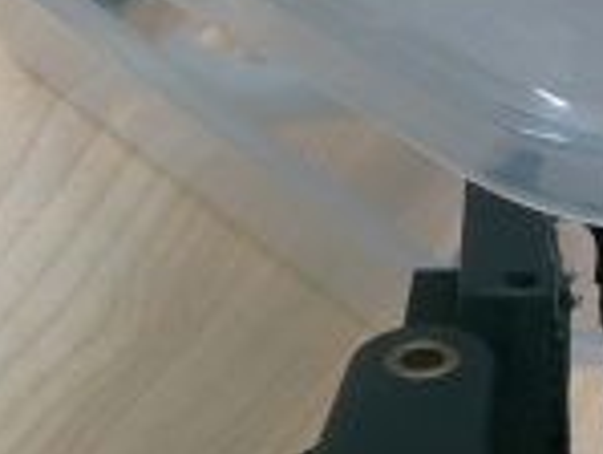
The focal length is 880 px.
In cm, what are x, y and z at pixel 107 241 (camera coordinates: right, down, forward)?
(-4.6, 0.4, 23.4)

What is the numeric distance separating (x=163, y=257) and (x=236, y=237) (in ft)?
0.06

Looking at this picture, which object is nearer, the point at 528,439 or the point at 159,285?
the point at 528,439

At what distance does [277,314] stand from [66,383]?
0.166ft

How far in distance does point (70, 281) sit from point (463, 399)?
6.87 inches

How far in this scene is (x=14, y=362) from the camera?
22.7cm

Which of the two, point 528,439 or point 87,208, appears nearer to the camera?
point 528,439

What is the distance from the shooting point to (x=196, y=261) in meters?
0.23

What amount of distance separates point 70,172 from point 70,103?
0.02m

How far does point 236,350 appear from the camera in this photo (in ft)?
0.74

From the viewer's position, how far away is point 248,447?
0.22 meters

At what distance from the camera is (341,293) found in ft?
0.74

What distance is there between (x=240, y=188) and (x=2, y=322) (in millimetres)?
64

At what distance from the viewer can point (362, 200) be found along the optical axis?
0.23m

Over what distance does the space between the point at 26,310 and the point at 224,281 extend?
46 millimetres

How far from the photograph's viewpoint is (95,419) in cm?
22.3

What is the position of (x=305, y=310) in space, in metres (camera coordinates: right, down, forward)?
(0.002, 0.021, 0.228)

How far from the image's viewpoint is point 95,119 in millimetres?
242

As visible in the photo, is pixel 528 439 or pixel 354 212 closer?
pixel 528 439

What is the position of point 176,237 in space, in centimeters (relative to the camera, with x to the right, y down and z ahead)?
(-3.0, 0.3, 23.3)

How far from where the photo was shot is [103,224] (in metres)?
0.23
